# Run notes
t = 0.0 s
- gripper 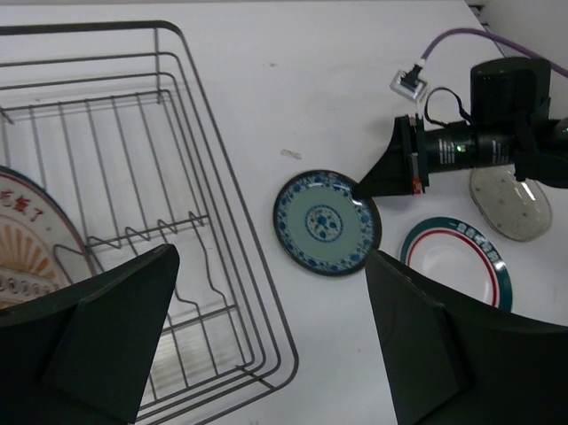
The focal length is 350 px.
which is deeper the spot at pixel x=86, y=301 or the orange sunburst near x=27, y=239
The orange sunburst near x=27, y=239
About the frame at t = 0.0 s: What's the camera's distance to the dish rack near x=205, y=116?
0.492 m
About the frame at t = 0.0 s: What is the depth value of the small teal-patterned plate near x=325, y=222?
0.469 m
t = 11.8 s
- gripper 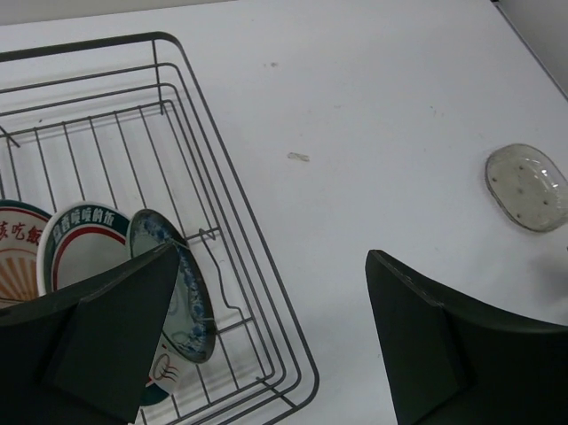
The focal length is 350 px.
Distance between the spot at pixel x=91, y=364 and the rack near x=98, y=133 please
0.429 m
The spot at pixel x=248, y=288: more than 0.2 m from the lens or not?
Yes
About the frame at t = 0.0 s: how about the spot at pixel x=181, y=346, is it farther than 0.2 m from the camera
Yes
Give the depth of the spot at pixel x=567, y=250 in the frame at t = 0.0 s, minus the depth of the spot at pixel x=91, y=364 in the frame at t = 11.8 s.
0.476 m
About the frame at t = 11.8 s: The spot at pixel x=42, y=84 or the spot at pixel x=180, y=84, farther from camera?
The spot at pixel x=180, y=84
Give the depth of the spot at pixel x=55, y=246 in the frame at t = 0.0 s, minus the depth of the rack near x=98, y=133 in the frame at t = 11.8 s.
-0.115 m
